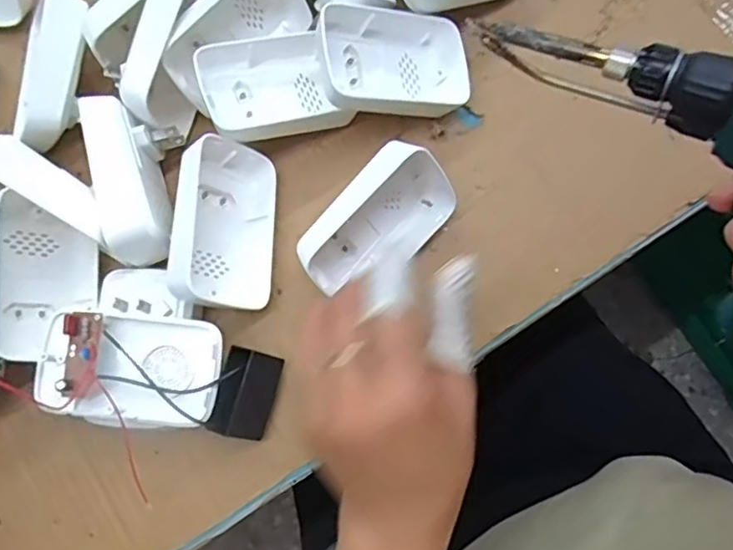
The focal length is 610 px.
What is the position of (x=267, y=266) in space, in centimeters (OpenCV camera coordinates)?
(-5.9, -0.5, 36.6)

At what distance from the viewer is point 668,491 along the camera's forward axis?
0.33 meters

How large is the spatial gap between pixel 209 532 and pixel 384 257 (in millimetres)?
196

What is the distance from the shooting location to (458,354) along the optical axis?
0.957 ft

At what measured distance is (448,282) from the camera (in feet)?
0.95

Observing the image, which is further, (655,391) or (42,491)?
(655,391)

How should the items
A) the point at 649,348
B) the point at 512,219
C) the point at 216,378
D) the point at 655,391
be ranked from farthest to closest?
the point at 649,348 → the point at 655,391 → the point at 512,219 → the point at 216,378

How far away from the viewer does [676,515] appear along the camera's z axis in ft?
0.97

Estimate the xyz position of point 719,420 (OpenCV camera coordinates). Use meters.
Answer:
(0.622, 0.257, 1.086)

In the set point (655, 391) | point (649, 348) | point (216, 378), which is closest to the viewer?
point (216, 378)

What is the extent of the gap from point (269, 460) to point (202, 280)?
0.11 m

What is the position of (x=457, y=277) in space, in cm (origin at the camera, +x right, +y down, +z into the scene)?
(4.3, 0.1, 29.0)

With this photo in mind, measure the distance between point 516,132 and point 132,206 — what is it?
23.5 cm

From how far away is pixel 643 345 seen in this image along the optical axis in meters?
1.14

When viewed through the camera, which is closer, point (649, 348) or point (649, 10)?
point (649, 10)

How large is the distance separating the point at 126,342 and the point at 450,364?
180 millimetres

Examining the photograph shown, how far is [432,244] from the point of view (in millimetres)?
377

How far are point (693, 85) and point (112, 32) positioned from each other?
1.064 ft

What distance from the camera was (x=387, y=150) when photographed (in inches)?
13.64

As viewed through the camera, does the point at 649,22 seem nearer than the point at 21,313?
No

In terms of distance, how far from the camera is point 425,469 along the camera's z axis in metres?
0.26

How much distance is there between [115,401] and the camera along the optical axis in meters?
0.33

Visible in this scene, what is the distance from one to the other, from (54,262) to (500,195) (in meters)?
0.28
